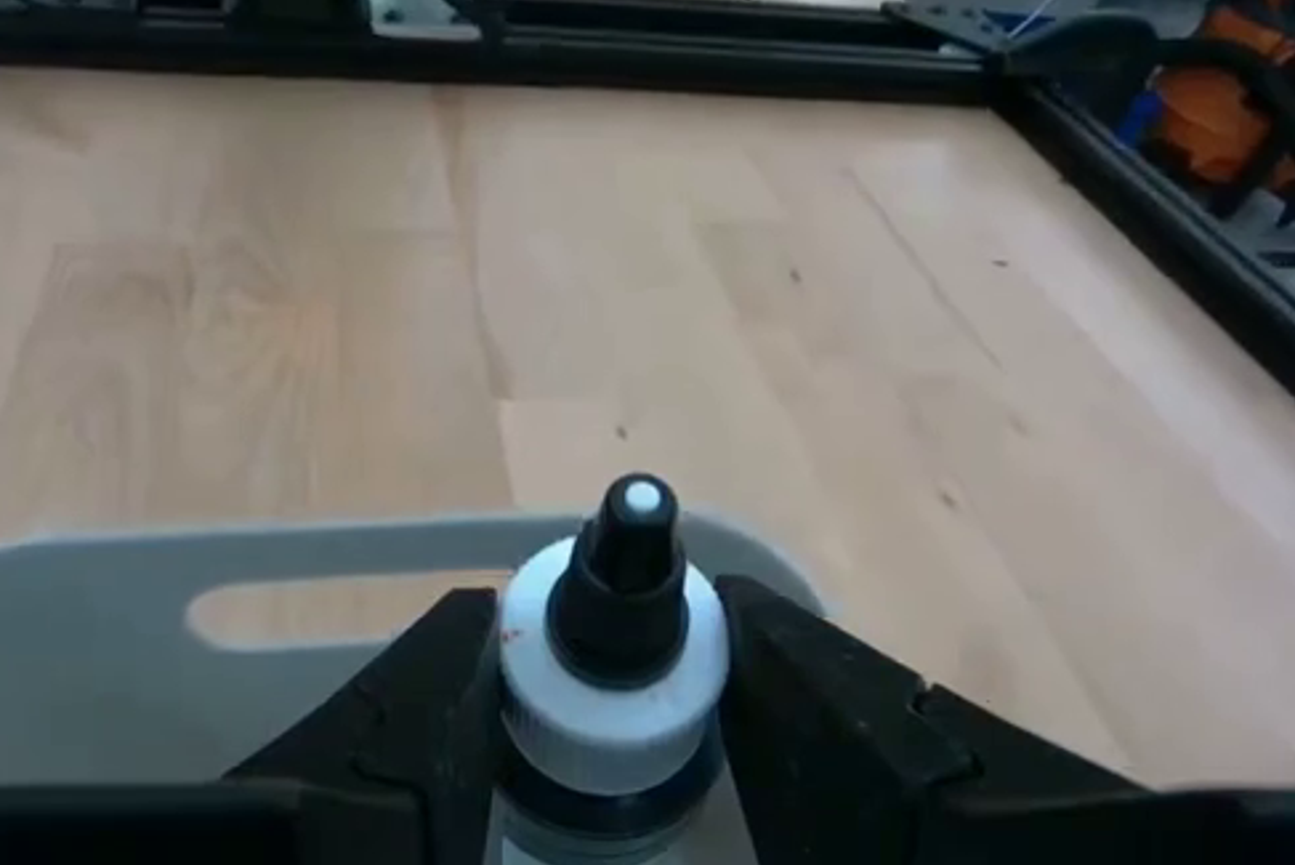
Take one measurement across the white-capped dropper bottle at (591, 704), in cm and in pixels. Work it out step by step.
Real span ≈ 2.2 cm
Endpoints: (505, 701), (715, 710)
Apparent span = √((715 - 505)² + (710 - 701)²) = 210 px
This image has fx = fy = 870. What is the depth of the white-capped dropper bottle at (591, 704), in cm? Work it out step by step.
Distance = focal length · real span / apparent span = 870 · 2.2 / 210 = 9.1 cm
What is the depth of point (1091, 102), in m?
0.456
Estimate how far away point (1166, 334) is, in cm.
33.7
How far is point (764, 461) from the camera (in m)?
0.264
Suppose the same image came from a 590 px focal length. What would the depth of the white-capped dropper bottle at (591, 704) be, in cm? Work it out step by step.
Distance = focal length · real span / apparent span = 590 · 2.2 / 210 = 6.2 cm
